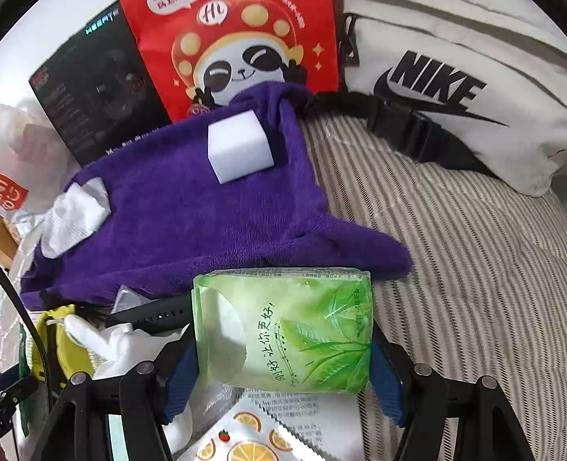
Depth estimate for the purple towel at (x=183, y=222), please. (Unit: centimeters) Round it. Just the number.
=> 20
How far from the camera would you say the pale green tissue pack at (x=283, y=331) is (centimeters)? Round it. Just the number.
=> 9
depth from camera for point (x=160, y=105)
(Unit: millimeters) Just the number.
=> 277
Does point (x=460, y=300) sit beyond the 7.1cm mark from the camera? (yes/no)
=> yes
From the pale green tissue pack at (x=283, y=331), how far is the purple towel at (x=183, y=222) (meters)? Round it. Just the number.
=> 0.14
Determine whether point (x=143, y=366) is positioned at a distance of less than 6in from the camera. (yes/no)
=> yes
